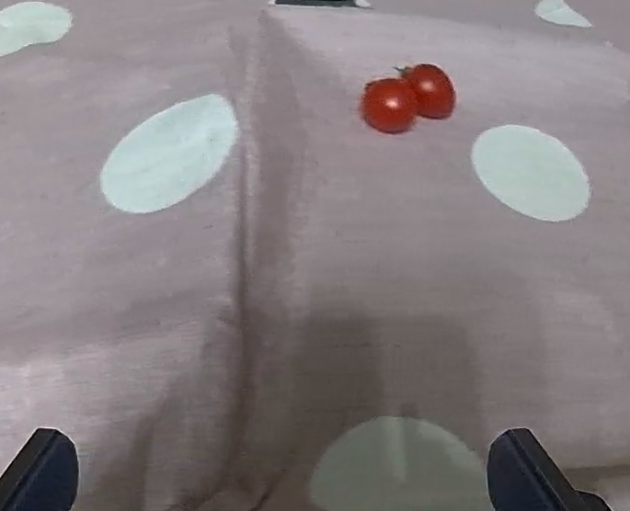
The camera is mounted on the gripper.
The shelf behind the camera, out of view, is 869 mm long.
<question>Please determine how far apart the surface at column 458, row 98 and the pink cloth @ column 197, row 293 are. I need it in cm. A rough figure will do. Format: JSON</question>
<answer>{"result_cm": 20}</answer>
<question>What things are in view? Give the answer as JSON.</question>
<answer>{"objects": ["two small red tomatoes", "pinkish cloth with pale oval spots", "two dark gripper fingers", "dark object at the top edge, partly in view"]}</answer>
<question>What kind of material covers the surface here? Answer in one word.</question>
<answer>Cloth</answer>
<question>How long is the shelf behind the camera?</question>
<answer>The shelf behind the camera is 869 mm long.</answer>
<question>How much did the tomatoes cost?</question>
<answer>The photo doesn't show what the tomatoes cost, so I can't tell.</answer>
